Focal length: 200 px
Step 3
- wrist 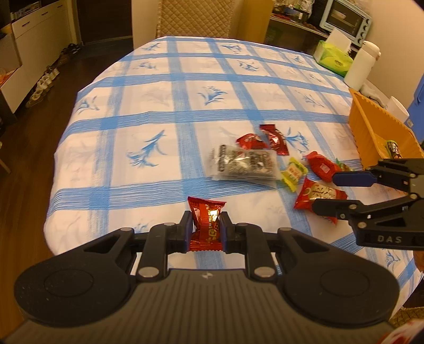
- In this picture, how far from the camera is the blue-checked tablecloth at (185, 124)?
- 27.9 cm
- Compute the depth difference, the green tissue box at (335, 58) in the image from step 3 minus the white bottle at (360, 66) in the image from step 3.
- 7.4 cm
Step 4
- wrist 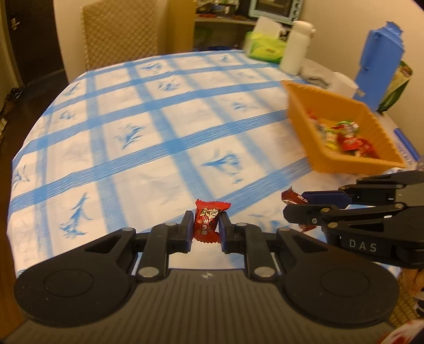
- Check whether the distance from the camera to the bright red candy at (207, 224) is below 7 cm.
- nope
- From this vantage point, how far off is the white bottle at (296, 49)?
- 48.1 cm
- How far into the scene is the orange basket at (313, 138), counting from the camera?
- 27.1 cm
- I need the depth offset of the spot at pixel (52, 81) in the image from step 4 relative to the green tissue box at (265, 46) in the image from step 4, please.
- 124.7 cm
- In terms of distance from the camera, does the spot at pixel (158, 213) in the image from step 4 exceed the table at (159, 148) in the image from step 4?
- nope
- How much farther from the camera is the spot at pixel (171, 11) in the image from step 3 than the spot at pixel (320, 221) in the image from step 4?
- 69.4 cm
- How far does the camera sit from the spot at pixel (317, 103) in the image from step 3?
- 37.6 cm
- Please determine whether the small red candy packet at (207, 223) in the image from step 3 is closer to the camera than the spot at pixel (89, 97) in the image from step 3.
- yep
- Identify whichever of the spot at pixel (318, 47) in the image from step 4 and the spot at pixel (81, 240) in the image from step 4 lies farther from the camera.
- the spot at pixel (318, 47) in the image from step 4
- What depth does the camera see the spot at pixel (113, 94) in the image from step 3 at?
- 30.6 cm
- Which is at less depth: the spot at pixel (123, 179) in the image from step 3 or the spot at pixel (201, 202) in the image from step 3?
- the spot at pixel (201, 202) in the image from step 3
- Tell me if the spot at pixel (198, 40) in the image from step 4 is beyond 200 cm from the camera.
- nope
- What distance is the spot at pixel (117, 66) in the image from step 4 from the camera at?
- 46.3 cm
